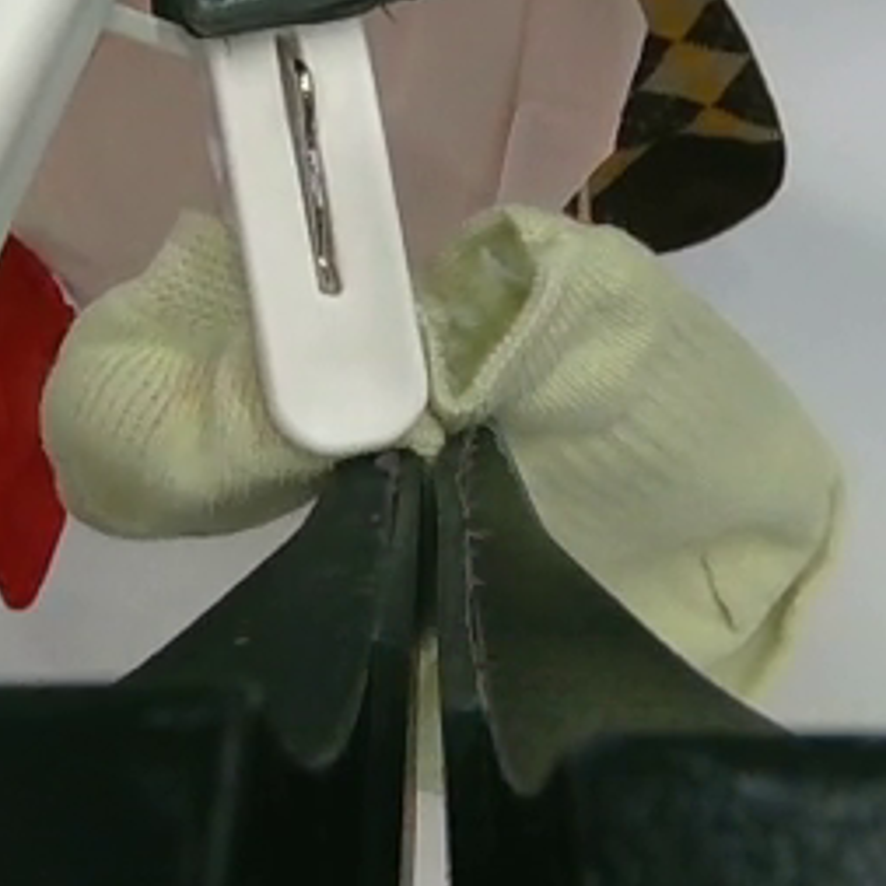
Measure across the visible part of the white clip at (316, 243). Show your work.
Actual span ≈ 1.5 cm
Endpoints: (243, 256), (401, 228)
Apparent span = √((401 − 243)² + (256 − 228)²) = 160 px
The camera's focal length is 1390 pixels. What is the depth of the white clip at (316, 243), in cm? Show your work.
Distance = focal length × actual span ÷ apparent span = 1390 × 1.5 ÷ 160 = 13.0 cm
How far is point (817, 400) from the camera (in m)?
0.515
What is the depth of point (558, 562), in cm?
10.3
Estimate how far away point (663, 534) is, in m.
0.179
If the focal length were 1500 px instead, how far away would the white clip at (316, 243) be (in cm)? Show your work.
Distance = focal length × actual span ÷ apparent span = 1500 × 1.5 ÷ 160 = 14.1 cm
